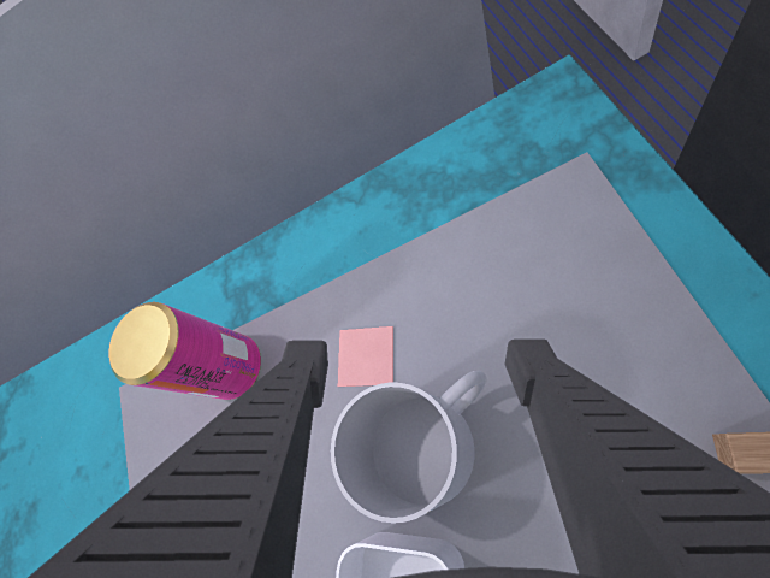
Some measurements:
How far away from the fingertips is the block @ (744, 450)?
about 29.0 cm

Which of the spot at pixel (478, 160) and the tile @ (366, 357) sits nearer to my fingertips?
the tile @ (366, 357)

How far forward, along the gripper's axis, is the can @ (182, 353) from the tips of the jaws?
about 19.3 cm

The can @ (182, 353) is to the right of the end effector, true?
no

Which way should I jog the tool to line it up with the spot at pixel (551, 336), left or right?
right

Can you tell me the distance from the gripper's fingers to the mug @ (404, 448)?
about 28.6 cm

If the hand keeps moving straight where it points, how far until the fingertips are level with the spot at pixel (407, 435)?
about 18.2 cm

